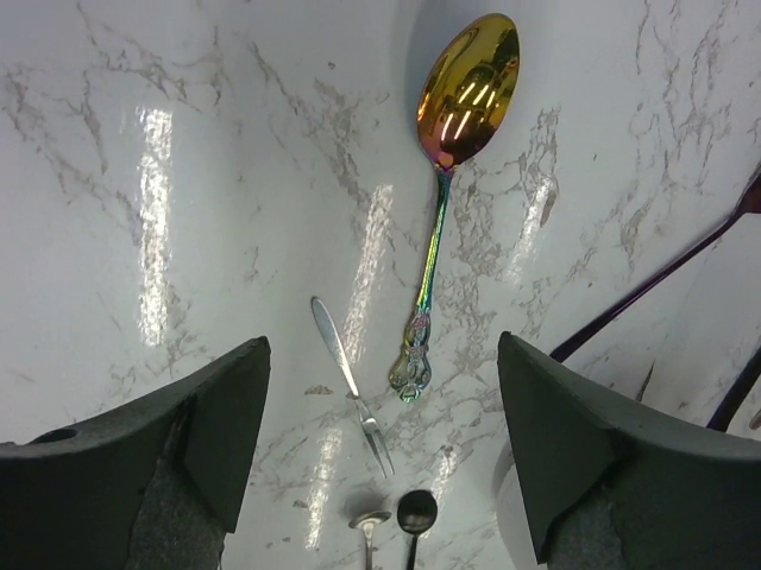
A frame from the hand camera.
The lateral move that lines the hand up with the small black spoon at [416, 513] is 0.9 inches to the right.
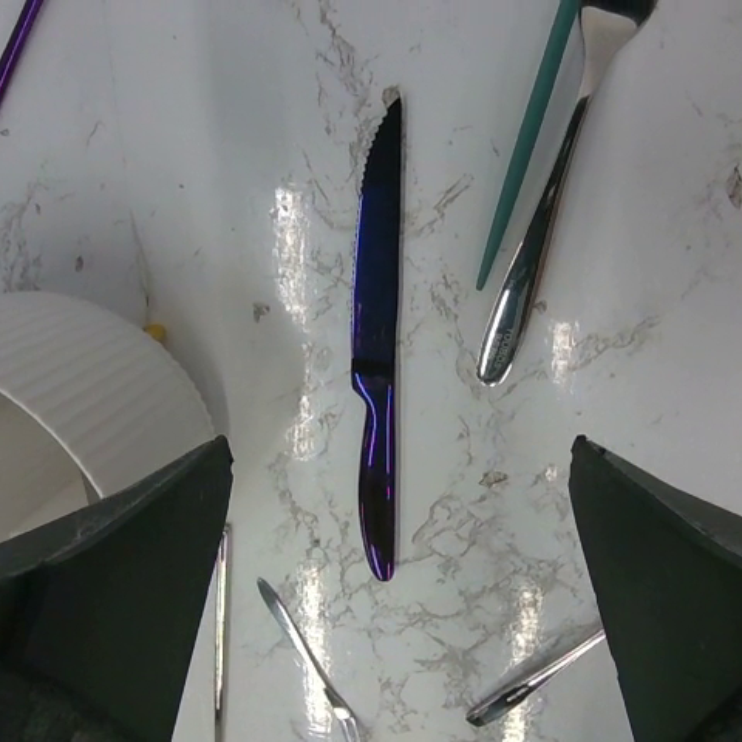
The lateral move that lines the hand up with the white divided container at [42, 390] is 4.3 inches to the left.
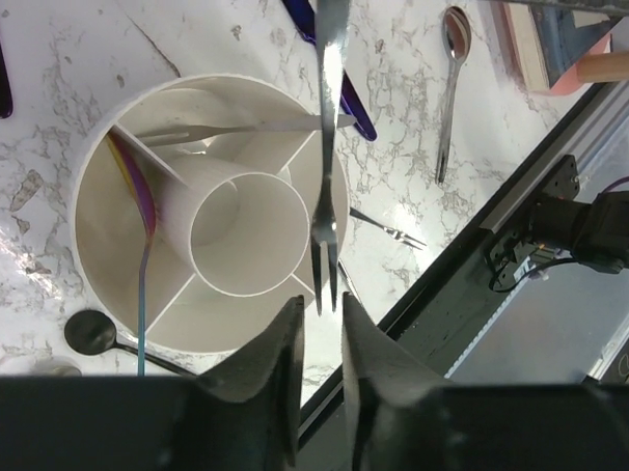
The lateral move that lines the hand up with the black spoon at [90, 334] is 6.2 inches to the left.
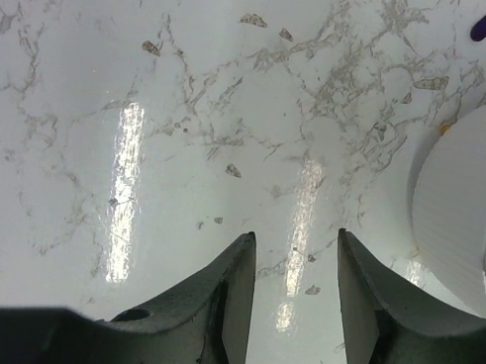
The lateral move that lines the hand up with the slim dark spoon at [484, 28] is 5.1 inches to the right.
